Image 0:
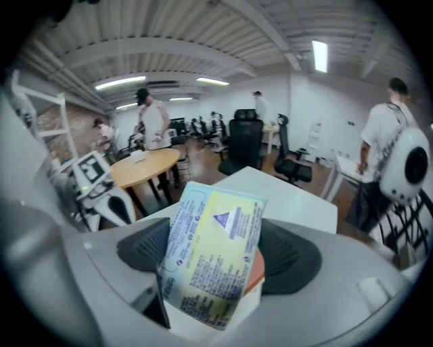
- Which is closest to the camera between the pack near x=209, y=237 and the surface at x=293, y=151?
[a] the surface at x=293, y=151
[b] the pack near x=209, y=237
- [b] the pack near x=209, y=237
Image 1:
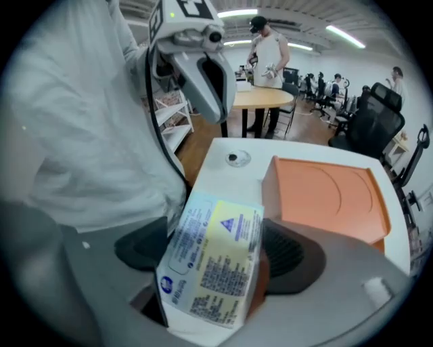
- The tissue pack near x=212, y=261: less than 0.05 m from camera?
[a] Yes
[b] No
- [b] No
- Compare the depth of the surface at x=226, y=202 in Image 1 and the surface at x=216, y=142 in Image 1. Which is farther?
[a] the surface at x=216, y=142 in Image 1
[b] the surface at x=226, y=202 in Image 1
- [a] the surface at x=216, y=142 in Image 1
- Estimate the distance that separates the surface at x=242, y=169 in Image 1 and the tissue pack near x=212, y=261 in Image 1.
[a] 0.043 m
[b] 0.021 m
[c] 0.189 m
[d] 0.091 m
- [c] 0.189 m
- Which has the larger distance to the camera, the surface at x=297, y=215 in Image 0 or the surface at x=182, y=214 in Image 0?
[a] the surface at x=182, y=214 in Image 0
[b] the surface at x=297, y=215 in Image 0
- [b] the surface at x=297, y=215 in Image 0
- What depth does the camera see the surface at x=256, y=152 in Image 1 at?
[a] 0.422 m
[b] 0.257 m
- [b] 0.257 m
